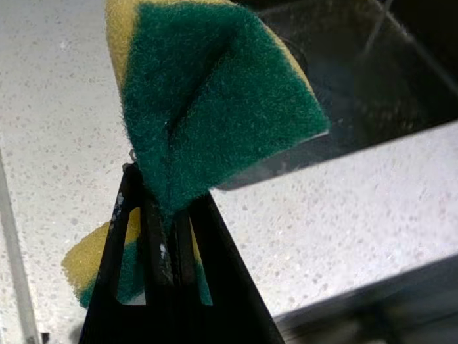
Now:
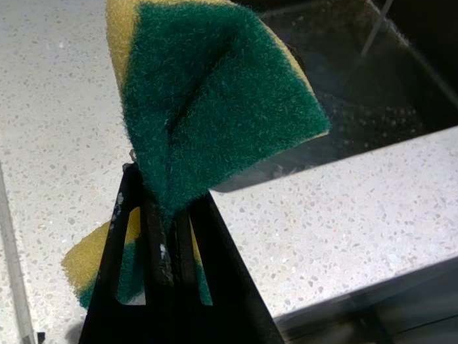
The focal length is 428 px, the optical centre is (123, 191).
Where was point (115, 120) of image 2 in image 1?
[116, 119]
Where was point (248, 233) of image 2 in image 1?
[251, 231]
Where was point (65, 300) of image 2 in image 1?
[68, 301]
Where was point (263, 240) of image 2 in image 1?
[267, 238]
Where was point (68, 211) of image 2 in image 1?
[70, 211]
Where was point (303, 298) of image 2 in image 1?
[307, 295]
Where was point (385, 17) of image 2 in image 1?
[388, 11]
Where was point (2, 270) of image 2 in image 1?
[6, 270]
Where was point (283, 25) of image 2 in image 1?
[285, 21]
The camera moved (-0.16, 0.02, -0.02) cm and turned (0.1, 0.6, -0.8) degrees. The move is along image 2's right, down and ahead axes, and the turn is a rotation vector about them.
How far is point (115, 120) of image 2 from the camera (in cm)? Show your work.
In image 1: (116, 119)
Lens distortion: small
Without the rotation = (116, 119) rotated by (-0.1, -0.6, 0.8) degrees = (113, 120)
Parallax in x = 113 - 115 = -2 px, too small to triangulate
Estimated depth ≈ 38.4 cm
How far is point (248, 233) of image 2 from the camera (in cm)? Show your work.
In image 1: (251, 231)
Lens distortion: small
Without the rotation = (251, 231) rotated by (-0.1, -0.6, 0.8) degrees = (246, 233)
Parallax in x = 246 - 248 = -2 px, too small to triangulate
Estimated depth ≈ 32.6 cm
